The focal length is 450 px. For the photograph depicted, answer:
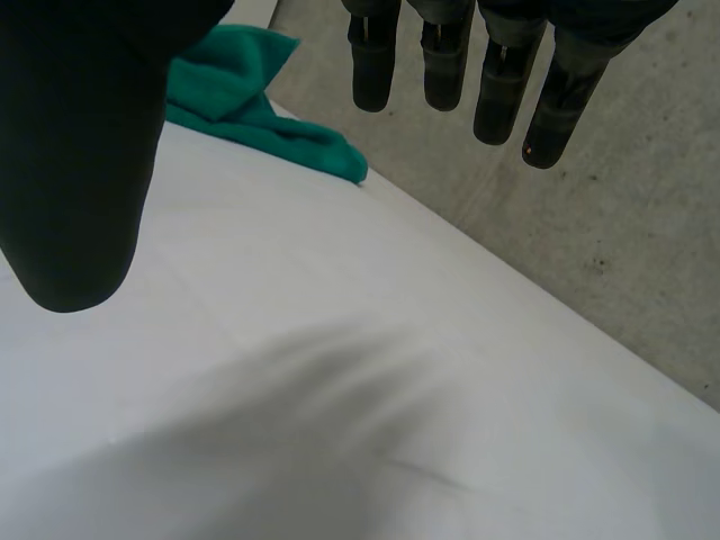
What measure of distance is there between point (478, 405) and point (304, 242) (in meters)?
0.19

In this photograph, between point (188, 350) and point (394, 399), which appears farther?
point (394, 399)

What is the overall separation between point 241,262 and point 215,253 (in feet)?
0.06

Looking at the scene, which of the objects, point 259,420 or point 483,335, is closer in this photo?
point 259,420

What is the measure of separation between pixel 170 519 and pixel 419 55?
76.5 centimetres

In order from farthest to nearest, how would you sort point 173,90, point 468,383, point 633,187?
point 633,187, point 173,90, point 468,383

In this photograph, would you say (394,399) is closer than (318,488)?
No

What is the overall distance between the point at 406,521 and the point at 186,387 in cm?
10.9

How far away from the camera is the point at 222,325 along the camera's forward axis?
234mm

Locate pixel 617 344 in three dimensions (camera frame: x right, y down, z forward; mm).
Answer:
(349, 105, 589)

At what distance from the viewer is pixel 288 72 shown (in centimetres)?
91.4

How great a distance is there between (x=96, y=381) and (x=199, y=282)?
0.09m

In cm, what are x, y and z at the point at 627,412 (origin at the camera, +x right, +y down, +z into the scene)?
(24.4, 13.1, 39.5)

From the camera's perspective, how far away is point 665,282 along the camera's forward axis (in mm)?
574

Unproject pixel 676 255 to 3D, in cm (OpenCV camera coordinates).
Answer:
(41.3, -1.3, 56.5)

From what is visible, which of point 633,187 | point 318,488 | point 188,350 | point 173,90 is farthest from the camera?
point 633,187

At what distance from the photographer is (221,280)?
26.9 centimetres

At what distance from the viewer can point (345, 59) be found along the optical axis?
0.83 m

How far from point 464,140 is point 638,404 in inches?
17.89

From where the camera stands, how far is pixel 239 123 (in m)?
0.53

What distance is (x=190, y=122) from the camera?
486 millimetres

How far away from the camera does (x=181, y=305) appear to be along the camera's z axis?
23.3cm

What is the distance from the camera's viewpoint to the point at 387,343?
0.978 feet
